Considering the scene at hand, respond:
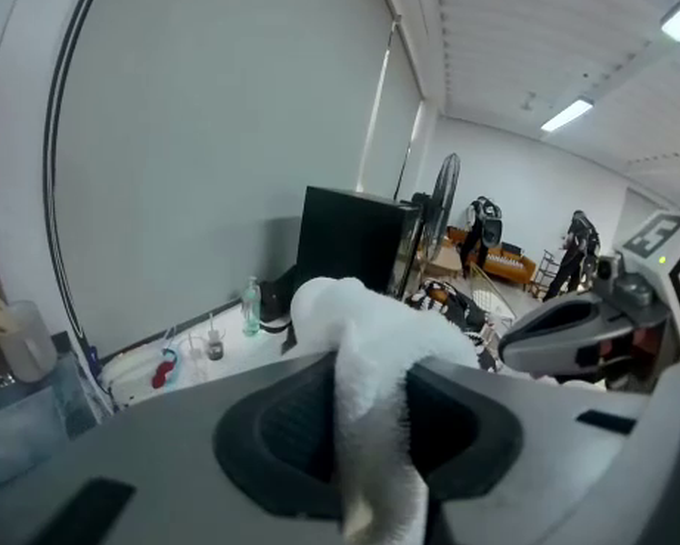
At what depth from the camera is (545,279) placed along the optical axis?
317.3 cm

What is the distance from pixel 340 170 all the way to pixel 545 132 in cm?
416.1

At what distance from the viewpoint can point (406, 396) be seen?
3.90 inches

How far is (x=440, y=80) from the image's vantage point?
2277 mm

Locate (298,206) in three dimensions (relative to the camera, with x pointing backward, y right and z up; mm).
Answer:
(-1187, -233, 362)

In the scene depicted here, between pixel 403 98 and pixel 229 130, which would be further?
pixel 403 98

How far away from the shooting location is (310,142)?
1.048 meters

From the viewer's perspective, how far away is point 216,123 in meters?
0.596

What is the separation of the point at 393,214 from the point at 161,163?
2.407ft

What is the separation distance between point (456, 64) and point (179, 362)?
3.793 m

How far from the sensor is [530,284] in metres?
3.420

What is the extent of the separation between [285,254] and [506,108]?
13.431 feet

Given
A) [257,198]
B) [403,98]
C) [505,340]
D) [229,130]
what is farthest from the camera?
[403,98]

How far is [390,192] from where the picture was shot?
2854 millimetres

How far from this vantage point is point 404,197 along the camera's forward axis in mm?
3366

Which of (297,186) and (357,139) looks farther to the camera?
(357,139)

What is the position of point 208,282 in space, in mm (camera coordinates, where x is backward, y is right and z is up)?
(-852, -531, -52)

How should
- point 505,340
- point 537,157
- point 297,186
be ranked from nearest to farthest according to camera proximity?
point 505,340 < point 297,186 < point 537,157

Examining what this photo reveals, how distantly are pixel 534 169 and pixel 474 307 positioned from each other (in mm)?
4146

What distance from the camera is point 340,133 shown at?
1.242m

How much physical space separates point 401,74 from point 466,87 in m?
1.600

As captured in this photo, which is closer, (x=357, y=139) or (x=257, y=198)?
(x=257, y=198)

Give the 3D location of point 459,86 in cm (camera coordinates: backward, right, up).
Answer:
(-237.3, 178.2, 279.9)
